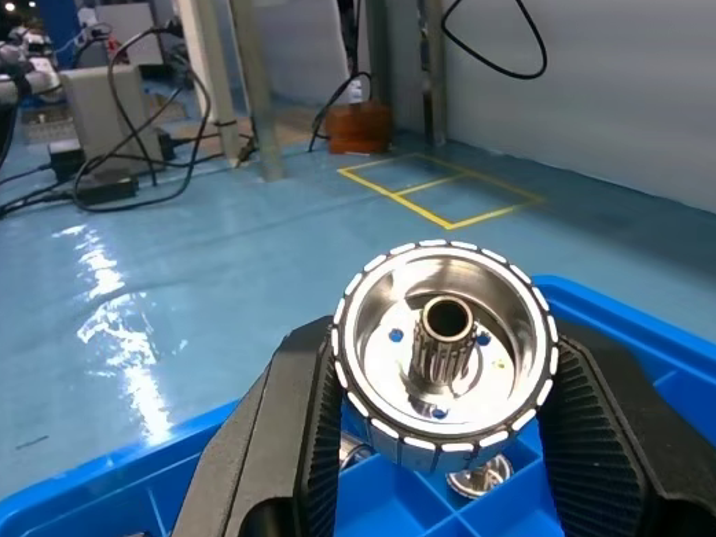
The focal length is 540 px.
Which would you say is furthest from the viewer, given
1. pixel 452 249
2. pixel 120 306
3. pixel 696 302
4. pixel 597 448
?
pixel 120 306

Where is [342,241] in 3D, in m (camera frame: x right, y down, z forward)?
(-0.016, -0.030, 0.602)

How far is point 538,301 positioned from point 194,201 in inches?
28.80

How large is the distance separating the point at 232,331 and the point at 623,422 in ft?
1.357

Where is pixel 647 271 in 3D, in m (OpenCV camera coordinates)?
(0.271, 0.003, 0.498)

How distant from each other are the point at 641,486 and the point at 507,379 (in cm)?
2.9

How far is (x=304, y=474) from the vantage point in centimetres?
6.3

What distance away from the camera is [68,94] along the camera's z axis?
2.626ft

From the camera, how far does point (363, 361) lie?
88 millimetres

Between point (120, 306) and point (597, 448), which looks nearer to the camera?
point (597, 448)

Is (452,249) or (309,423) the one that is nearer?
(309,423)

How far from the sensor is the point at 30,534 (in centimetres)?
23.4

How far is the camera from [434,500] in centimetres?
24.9

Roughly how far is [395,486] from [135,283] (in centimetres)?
37.5

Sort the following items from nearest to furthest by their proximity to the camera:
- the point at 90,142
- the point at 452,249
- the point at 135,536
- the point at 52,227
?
the point at 452,249 < the point at 135,536 < the point at 52,227 < the point at 90,142

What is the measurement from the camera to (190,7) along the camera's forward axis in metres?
0.833

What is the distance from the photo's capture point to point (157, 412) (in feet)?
1.229

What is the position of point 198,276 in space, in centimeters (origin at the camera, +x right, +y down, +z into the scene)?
(-16.0, 0.9, 55.0)

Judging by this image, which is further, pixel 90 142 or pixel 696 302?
pixel 90 142

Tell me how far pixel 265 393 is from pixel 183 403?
1.102 feet

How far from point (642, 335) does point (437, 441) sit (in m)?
0.285

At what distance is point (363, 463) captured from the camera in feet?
0.868

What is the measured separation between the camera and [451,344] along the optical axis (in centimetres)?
8.0
